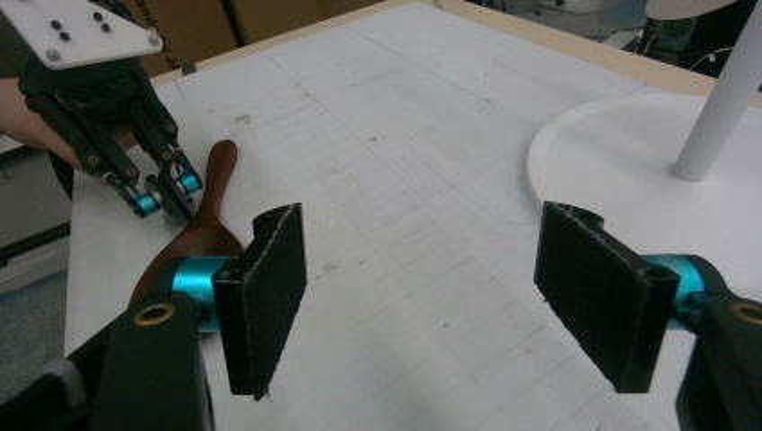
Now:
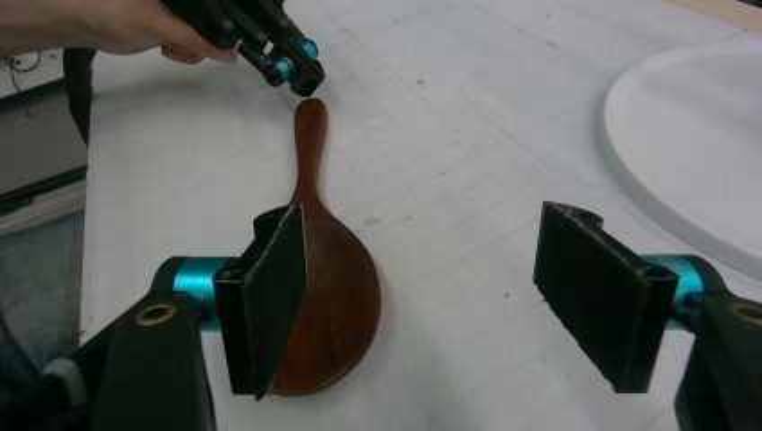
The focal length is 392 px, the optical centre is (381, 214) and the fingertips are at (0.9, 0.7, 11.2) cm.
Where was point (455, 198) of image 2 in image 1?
[402, 242]
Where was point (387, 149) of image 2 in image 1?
[344, 202]
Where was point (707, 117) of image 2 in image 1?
[612, 160]
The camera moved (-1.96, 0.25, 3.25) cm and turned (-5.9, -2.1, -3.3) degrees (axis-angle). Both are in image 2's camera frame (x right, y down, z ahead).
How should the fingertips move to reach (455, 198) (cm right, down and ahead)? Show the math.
Match in image 1: (402, 242)
Lens distortion: small
Corrected for the turn = (402, 242) rotated by (5.9, 2.1, 3.3) degrees = (416, 203)
Disparity in x = 416 - 455 = -39 px
Pixels from centre = 416 - 381 = 35 px
Depth = (focal length * move right - pixels from centre * move ahead) / disparity = (392 * (-1.96) - 35 * 3.25) / (-39) = (-768.32 - 113.75) / (-39) = -882.07 / (-39) = 22.6 cm
Right of the camera = (x - centre x) * depth / focal length = (455 - 381) * 22.6 / 392 = 4.3 cm
Down from the camera = (y - centre y) * depth / focal length = (198 - 214) * 22.6 / 392 = -0.9 cm
From the fingertips = (right, down, depth) - fingertips = (4.3, -0.9, 22.6) - (0.9, 0.7, 11.2) = (3.4, -1.6, 11.4) cm
Would closing now pinch that exact spot? no
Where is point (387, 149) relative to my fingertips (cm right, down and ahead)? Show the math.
Match in image 1: (344, 202)
Lens distortion: small
Corrected for the turn = (344, 202) rotated by (5.9, 2.1, 3.3) degrees = (360, 160)
Disparity in x = 360 - 387 = -27 px
Pixels from centre = 360 - 381 = -21 px
Depth = (focal length * move right - pixels from centre * move ahead) / disparity = (392 * (-1.96) - (-21) * 3.25) / (-27) = (-768.32 - (-68.25)) / (-27) = -700.07 / (-27) = 25.9 cm
Right of the camera = (x - centre x) * depth / focal length = (387 - 381) * 25.9 / 392 = 0.4 cm
Down from the camera = (y - centre y) * depth / focal length = (149 - 214) * 25.9 / 392 = -4.3 cm
From the fingertips = (right, down, depth) - fingertips = (0.4, -4.3, 25.9) - (0.9, 0.7, 11.2) = (-0.5, -5.0, 14.7) cm
Would closing now pinch that exact spot? no
